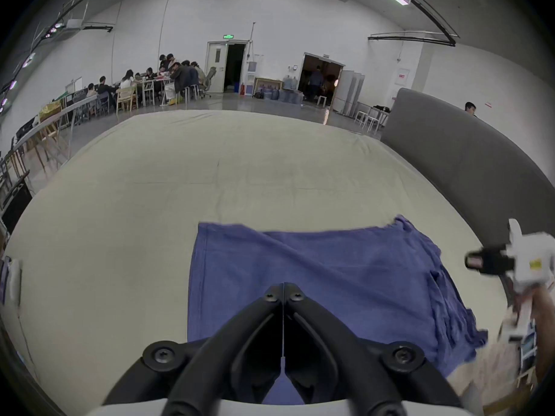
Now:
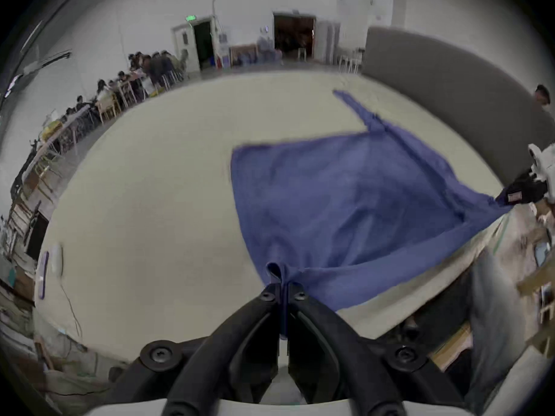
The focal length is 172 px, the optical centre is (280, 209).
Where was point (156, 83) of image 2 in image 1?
[177, 92]
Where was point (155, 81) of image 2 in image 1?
[177, 90]
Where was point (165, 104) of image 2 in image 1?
[164, 128]
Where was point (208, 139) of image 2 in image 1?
[182, 219]
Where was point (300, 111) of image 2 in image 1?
[311, 194]
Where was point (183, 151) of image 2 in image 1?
[148, 226]
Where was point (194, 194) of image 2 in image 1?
[146, 317]
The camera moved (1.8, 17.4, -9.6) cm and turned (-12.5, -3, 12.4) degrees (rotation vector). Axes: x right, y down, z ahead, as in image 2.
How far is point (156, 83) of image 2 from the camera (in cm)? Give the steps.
Match in image 1: (177, 92)
Lens distortion: too large to triangulate
Estimated depth ~ 271.9 cm
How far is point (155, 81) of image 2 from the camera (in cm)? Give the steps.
Match in image 1: (177, 90)
Lens distortion: too large to triangulate
Estimated depth ~ 264.8 cm
